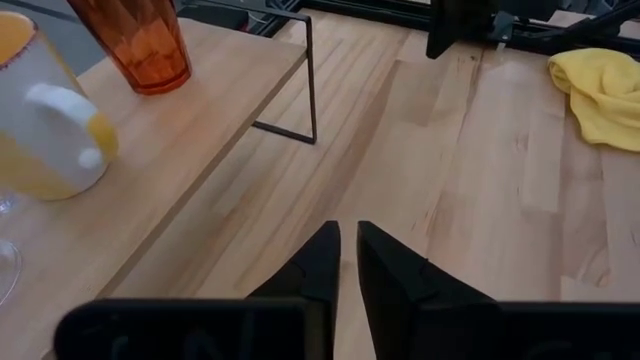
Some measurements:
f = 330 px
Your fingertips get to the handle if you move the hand 15.5 centimetres left, 4.1 centimetres up and 8.1 centimetres forward.
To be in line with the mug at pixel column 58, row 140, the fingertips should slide 17.0 centimetres left.
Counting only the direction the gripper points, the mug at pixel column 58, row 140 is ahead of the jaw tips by 9.3 centimetres.
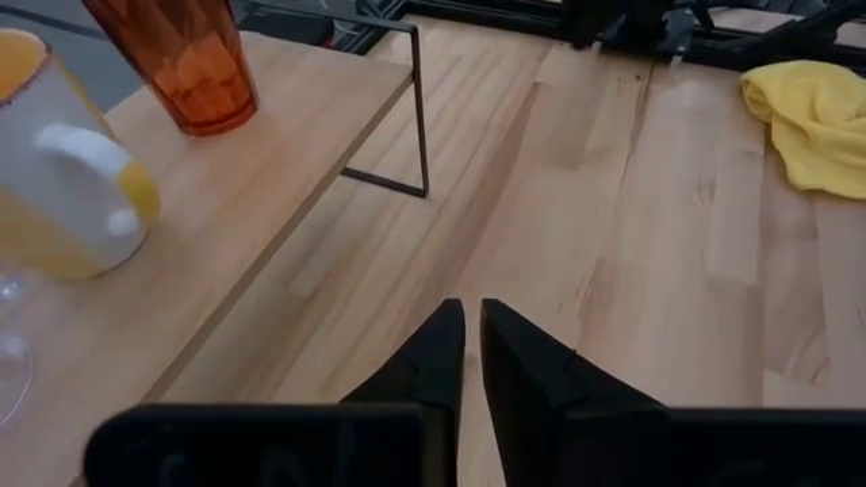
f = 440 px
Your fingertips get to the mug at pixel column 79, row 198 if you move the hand 17.0 centimetres left, 1.0 centimetres up and 9.3 centimetres forward.
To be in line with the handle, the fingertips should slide 15.4 centimetres left.
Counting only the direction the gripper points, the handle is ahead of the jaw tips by 8.1 centimetres.
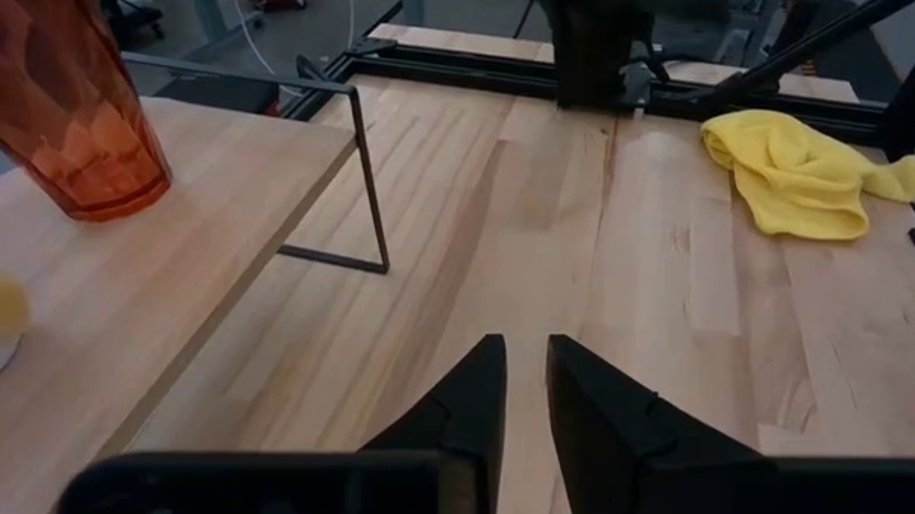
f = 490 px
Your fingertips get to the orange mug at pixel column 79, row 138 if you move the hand 22.1 centimetres left, 3.8 centimetres up and 16.1 centimetres forward.
